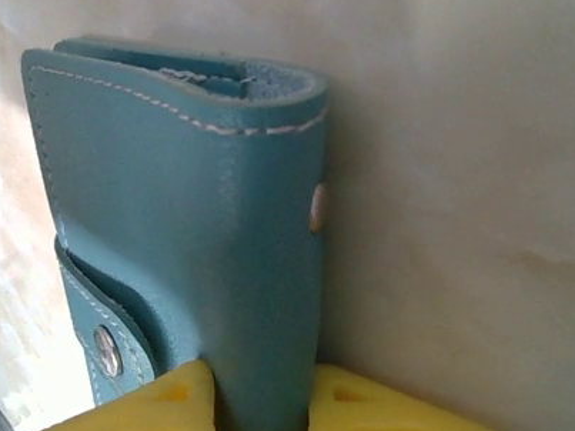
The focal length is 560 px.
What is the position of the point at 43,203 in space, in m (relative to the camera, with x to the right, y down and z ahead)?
(-0.071, -0.004, 0.161)

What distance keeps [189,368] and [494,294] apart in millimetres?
47

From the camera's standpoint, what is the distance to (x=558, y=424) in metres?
0.07

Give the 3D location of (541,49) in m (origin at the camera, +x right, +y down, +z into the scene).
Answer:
(0.024, -0.016, 0.054)

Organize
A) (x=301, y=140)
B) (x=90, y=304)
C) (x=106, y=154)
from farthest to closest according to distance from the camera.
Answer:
(x=90, y=304), (x=106, y=154), (x=301, y=140)

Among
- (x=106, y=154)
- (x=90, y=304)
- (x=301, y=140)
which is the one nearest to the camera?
(x=301, y=140)

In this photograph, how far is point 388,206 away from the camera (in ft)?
0.24

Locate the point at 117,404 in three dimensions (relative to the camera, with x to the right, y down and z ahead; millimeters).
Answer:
(-23, 26, 77)

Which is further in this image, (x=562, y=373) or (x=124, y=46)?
(x=124, y=46)

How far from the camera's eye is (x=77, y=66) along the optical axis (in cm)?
8.1

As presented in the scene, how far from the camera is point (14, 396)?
0.28 metres

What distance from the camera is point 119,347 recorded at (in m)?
0.10

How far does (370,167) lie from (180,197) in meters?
0.03

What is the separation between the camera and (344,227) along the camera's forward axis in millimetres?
80

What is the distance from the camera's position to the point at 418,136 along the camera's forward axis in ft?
0.22

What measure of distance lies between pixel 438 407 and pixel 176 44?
0.07m

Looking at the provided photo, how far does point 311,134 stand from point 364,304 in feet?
0.10

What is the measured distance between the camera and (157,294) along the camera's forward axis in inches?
3.52

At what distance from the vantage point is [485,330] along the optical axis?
70 millimetres

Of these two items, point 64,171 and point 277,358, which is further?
point 64,171

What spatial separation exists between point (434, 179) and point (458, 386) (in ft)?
0.10
